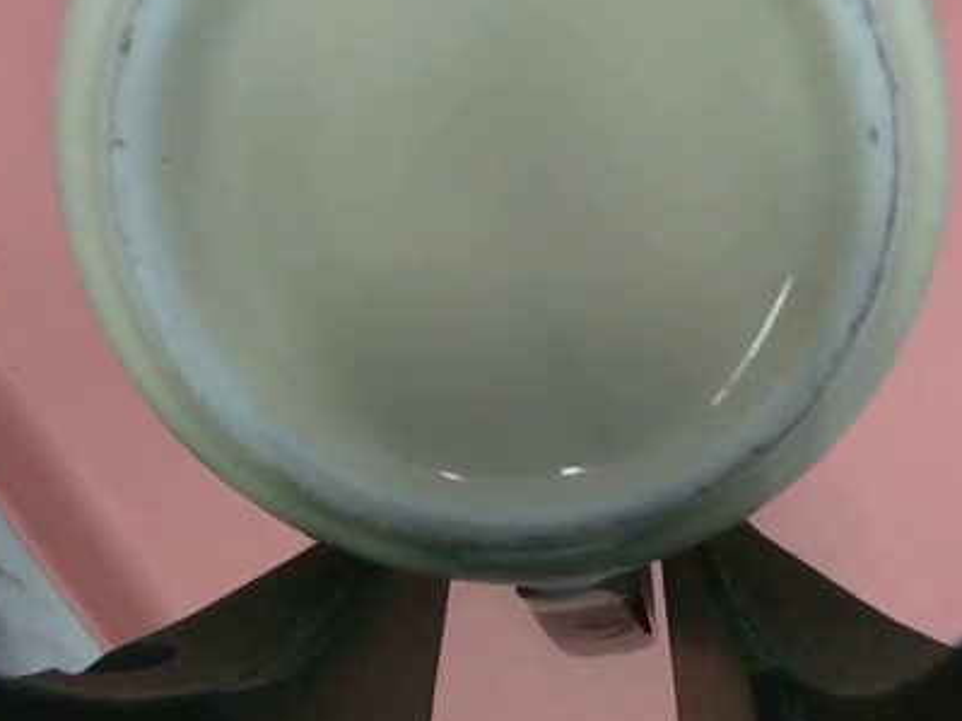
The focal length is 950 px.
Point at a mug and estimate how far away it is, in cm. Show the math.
Location: (502, 104)
Edge pixels: (63, 190), (946, 190)
Size in pixels = 946 − 63 = 883 px
Actual size ≈ 7.5 cm
Depth = focal length × actual size / size in pixels = 950 × 7.5 / 883 = 8.1 cm
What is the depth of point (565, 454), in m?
0.088
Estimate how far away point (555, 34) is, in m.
0.080
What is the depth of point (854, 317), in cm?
8.3
